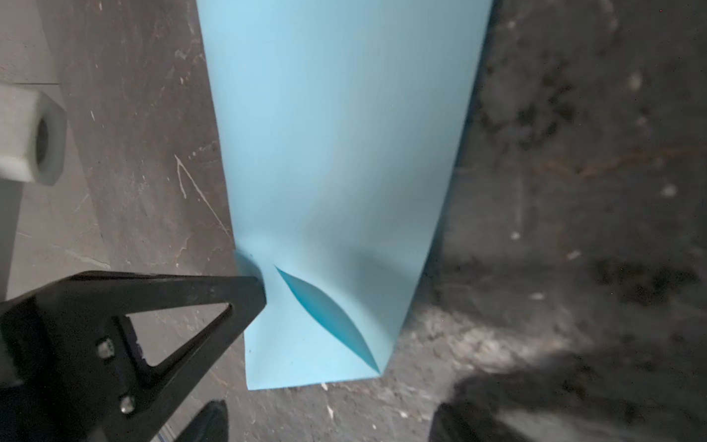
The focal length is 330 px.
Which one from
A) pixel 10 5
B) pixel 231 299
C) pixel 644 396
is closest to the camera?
pixel 644 396

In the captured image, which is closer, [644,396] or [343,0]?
[644,396]

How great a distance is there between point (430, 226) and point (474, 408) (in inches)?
1.93

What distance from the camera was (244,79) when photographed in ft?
0.414

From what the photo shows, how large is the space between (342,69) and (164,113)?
0.145 m

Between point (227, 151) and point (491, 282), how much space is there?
0.392 feet

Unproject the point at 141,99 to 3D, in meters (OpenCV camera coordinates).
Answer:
(-0.139, -0.074, 0.210)

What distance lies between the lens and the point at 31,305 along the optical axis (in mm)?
99

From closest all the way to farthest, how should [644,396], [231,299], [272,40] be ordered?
[644,396], [272,40], [231,299]

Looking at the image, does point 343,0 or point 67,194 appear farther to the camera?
point 67,194

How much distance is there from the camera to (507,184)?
0.075 metres

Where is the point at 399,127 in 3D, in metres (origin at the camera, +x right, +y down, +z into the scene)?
(0.011, -0.022, 0.087)

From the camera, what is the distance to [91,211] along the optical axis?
0.496m

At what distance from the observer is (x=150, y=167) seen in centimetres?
23.1

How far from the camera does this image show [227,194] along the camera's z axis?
16.1 cm

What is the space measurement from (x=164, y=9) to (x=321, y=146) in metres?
0.123

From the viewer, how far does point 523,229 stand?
0.075 meters

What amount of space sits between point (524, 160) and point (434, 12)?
0.036m

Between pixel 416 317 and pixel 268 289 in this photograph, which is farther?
pixel 268 289

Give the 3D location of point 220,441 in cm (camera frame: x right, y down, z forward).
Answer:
(-3.6, 5.5, 8.6)

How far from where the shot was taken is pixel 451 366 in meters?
0.096

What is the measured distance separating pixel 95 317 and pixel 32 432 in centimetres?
3.4

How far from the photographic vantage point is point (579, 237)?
68 millimetres
